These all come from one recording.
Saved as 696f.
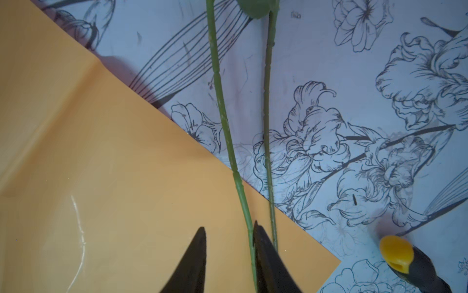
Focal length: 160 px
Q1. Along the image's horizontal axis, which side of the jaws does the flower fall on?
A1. right

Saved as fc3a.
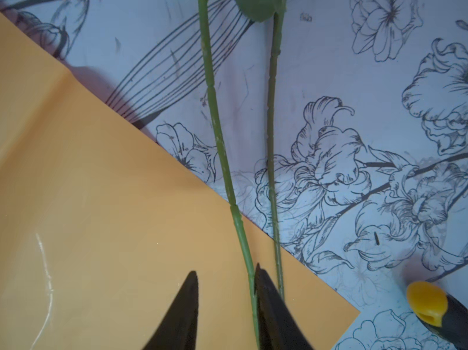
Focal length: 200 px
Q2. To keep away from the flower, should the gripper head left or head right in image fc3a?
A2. left

